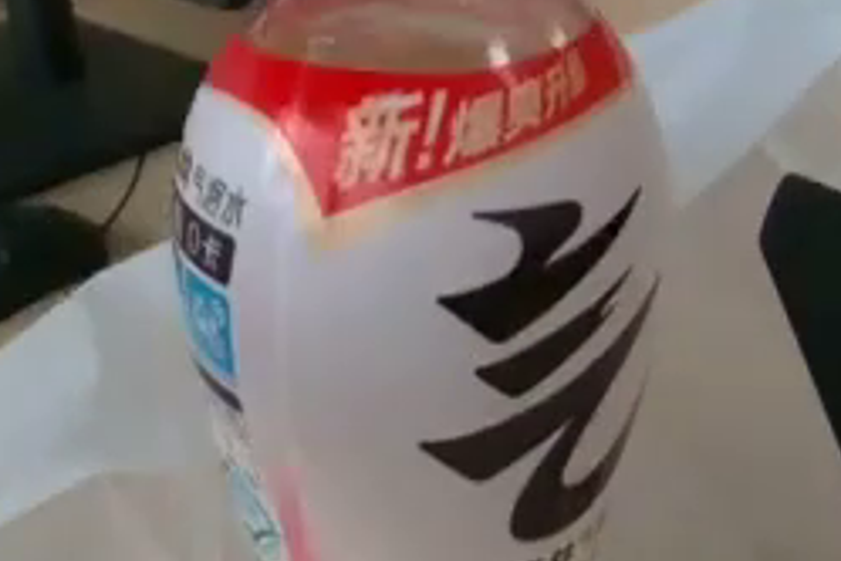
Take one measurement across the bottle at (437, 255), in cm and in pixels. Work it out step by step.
True span ~ 5.5 cm
Endpoints: (177, 255), (653, 255)
Span in the image = 653 - 177 = 476 px
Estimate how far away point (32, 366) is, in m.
0.22
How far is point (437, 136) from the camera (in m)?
0.11
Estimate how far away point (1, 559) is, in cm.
20.6
